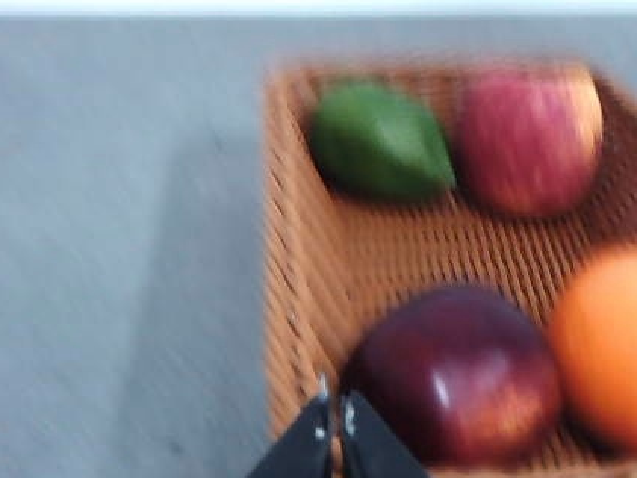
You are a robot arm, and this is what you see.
The camera's distance to point column 47, row 17 is greater than its distance to point column 360, row 289 by 14.5 in.
The depth of point column 327, row 378 is 8.5 in.
Point column 179, row 88 and point column 47, row 17 are 9.0 in apart.
The distance from the camera to point column 324, row 374 comes out to 8.3 in.
